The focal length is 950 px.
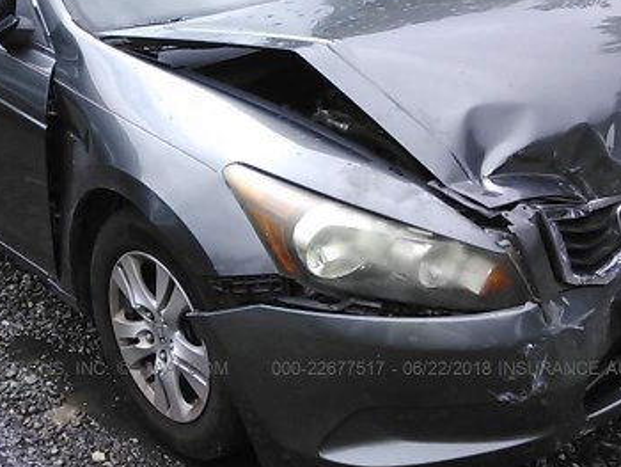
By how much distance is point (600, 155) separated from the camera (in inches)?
92.6

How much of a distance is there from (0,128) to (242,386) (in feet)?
4.42

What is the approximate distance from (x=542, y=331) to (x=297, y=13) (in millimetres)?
1268

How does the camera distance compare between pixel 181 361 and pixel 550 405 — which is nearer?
pixel 550 405

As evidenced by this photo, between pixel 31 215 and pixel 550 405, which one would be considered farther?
pixel 31 215

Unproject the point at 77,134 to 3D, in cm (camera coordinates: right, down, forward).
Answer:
(-68, -29, 272)

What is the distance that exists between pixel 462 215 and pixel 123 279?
41.5 inches

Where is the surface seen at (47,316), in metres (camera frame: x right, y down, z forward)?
(-1.00, 0.32, 3.59)

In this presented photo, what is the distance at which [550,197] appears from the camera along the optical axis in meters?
2.25

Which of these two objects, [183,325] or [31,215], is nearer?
[183,325]

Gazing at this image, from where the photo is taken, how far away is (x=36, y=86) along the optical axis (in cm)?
287

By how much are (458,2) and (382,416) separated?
1.37 m

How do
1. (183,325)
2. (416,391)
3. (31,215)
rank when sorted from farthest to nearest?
1. (31,215)
2. (183,325)
3. (416,391)

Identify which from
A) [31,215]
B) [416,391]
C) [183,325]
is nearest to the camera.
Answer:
[416,391]

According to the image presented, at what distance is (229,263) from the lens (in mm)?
2263

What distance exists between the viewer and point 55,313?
3.61 meters

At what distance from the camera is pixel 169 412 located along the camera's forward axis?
273cm

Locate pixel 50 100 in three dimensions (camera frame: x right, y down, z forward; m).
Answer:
(-0.79, -0.40, 2.81)

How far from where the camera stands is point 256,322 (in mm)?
2229

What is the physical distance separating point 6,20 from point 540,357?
188cm

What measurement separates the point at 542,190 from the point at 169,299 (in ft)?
3.37

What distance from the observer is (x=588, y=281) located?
7.36 feet

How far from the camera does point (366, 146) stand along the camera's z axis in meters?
2.34
